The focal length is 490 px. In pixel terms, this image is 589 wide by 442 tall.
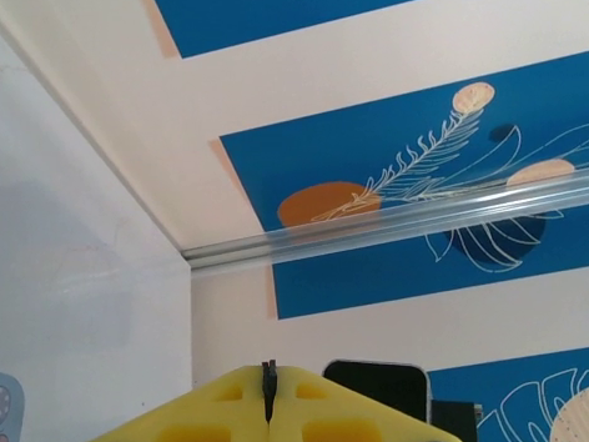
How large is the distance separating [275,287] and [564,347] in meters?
0.420

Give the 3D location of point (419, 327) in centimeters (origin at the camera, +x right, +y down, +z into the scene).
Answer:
(18.3, 15.7, 73.7)

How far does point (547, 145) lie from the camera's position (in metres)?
0.710

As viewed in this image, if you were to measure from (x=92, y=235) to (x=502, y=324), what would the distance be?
22.31 inches

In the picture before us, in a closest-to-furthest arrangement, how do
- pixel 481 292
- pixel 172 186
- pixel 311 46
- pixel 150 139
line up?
pixel 311 46
pixel 150 139
pixel 172 186
pixel 481 292

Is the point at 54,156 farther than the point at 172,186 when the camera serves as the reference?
No

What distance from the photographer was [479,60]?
0.555m

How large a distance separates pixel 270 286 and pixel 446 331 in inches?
10.89

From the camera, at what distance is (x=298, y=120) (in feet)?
1.957

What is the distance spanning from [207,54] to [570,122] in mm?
492

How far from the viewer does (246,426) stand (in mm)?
69

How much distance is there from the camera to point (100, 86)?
50.7cm

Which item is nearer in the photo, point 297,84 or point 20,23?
point 20,23

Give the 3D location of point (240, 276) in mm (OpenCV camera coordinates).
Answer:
(-92, 93, 826)

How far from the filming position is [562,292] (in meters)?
0.727

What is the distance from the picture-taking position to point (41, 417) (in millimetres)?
362

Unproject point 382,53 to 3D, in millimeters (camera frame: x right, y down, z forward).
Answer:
(93, -179, 526)

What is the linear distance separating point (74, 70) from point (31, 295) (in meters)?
0.239

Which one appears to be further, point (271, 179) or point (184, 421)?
point (271, 179)

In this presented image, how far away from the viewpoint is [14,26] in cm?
42.9

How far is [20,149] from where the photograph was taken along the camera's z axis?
398 millimetres

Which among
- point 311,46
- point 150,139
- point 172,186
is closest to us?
point 311,46
